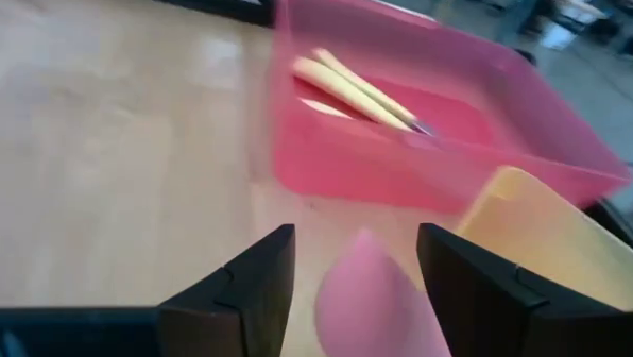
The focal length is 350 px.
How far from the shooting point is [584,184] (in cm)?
23.4

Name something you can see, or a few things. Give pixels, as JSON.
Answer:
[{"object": "pink spatula", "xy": [379, 303]}]

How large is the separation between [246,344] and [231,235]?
115mm

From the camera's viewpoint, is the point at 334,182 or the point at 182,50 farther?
the point at 182,50

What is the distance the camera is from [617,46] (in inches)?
140.03

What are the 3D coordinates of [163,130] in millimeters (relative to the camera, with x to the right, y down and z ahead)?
(-90, -28, 203)

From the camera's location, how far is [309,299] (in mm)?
164

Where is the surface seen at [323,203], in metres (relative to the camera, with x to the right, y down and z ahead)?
(0.004, 0.015, 0.207)

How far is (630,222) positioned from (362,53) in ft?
0.91

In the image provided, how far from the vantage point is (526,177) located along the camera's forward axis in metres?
0.18

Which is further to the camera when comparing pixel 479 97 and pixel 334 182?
pixel 479 97

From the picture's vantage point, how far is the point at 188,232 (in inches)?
6.55

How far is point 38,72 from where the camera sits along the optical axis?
0.20m

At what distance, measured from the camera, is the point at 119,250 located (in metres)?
0.15

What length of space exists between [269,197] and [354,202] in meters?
0.06

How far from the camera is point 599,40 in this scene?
3.57 meters

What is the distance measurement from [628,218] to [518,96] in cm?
14.1
